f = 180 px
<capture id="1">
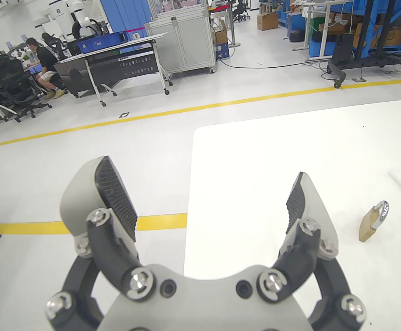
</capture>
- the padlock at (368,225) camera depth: 8.9 in.
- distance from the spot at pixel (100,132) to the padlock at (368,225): 101.4 in.
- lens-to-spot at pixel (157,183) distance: 57.1 in.
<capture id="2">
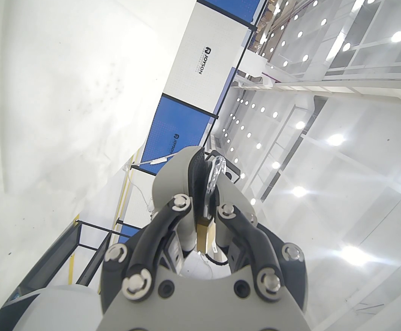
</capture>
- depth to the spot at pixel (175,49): 22.8 in.
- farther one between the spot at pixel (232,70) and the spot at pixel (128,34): The spot at pixel (232,70).
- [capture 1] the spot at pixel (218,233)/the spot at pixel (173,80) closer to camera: The spot at pixel (218,233).
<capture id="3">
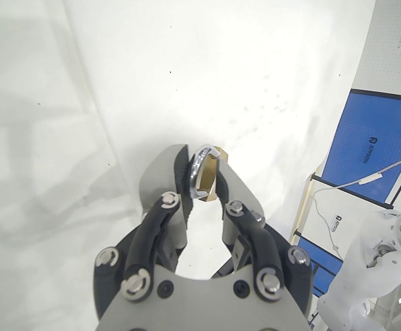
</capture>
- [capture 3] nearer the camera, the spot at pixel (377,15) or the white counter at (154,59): The white counter at (154,59).
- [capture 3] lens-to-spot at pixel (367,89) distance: 84.3 in.
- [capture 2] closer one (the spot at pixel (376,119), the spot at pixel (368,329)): The spot at pixel (368,329).
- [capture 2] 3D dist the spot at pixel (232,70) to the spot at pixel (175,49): 102.6 in.
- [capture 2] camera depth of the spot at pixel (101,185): 17.8 in.
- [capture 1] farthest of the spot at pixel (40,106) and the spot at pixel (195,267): The spot at pixel (40,106).
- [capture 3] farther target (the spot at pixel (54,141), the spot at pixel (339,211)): The spot at pixel (339,211).
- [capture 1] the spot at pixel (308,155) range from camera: 14.6 in.
